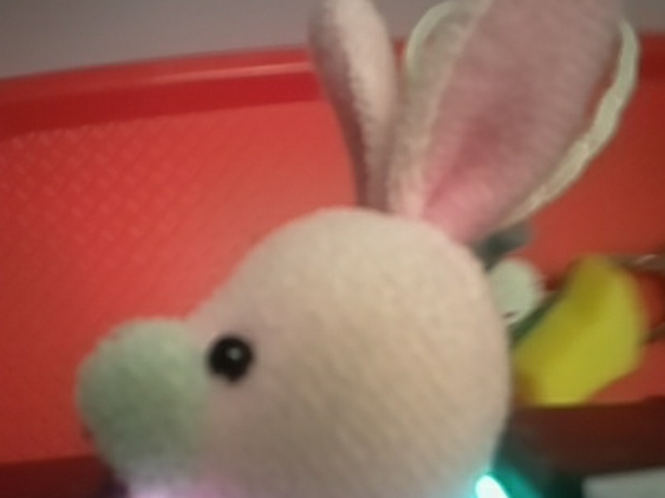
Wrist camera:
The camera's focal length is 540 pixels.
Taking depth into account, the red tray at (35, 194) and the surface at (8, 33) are 6.4 cm apart.
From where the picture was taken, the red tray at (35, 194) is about 22.3 cm away.
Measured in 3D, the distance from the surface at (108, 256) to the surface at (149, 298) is 2.5 cm.
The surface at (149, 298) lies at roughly 22.0 cm from the camera.
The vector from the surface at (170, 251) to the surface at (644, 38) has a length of 25.2 cm.
